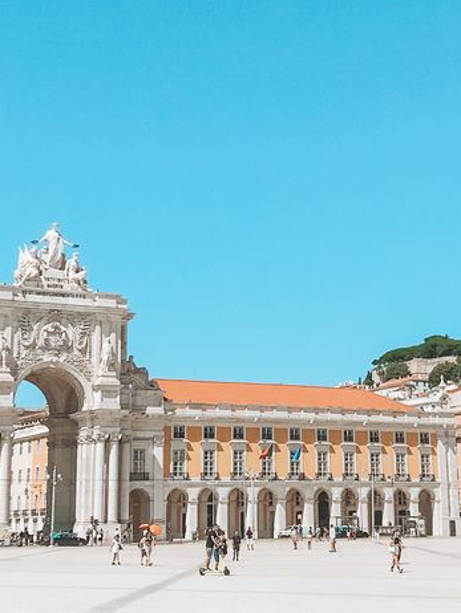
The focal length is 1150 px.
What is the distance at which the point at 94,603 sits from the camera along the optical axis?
24834 mm

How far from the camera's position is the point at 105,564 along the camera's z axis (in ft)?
159

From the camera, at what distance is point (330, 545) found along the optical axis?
7089 centimetres

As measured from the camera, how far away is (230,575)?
125ft

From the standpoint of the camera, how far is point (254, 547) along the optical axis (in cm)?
7369
